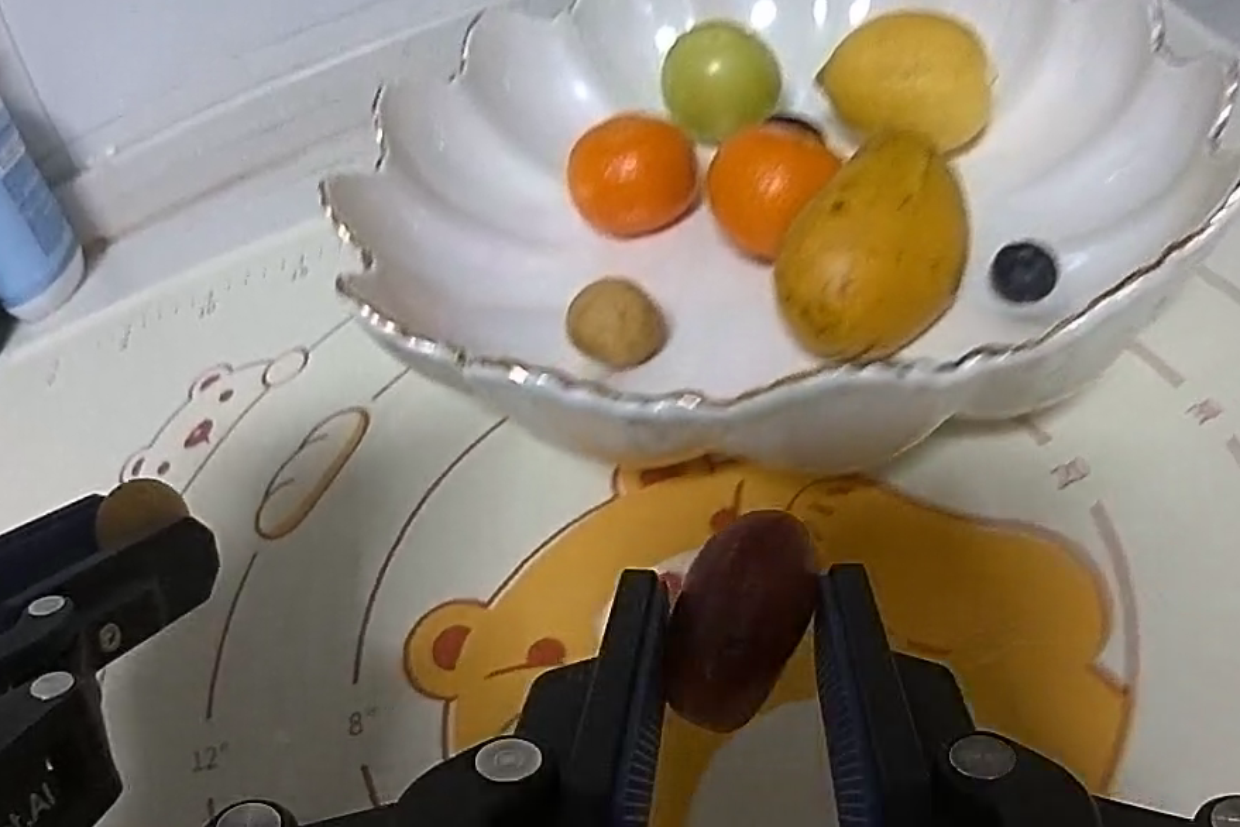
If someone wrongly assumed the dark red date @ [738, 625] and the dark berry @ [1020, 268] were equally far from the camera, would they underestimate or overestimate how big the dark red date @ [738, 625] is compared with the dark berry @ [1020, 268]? overestimate
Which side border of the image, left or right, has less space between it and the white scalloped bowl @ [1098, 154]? right
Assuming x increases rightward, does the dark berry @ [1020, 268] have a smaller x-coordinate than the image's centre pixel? no
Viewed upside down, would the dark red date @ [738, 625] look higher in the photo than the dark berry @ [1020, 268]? yes
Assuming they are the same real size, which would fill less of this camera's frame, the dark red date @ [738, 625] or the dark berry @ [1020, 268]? the dark berry
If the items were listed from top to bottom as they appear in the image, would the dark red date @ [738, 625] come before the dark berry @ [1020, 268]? no
